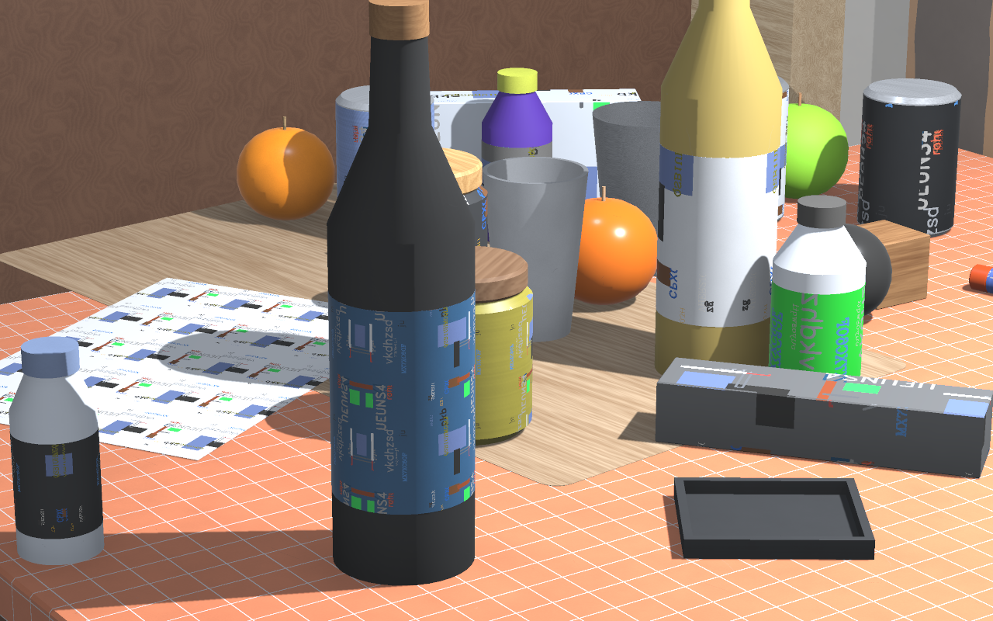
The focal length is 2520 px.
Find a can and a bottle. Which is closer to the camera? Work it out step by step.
Can: pixel (909, 154), depth ≈ 189.8 cm
Bottle: pixel (402, 331), depth ≈ 127.1 cm
Depths: 127.1 < 189.8
Closer to the camera: bottle
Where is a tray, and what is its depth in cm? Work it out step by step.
Pixel: (772, 518)
Edges: (677, 517), (867, 519)
Size in pixels = √((867 − 677)² + (519 − 517)²) = 190 px
Real size ≈ 10.3 cm
Depth = focal length × real size / size in pixels = 2520 × 10.3 / 190 = 136.6 cm
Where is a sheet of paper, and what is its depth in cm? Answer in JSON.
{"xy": [192, 364], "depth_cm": 164.2}
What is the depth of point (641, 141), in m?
1.787
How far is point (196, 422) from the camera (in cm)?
154.0
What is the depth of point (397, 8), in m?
1.243
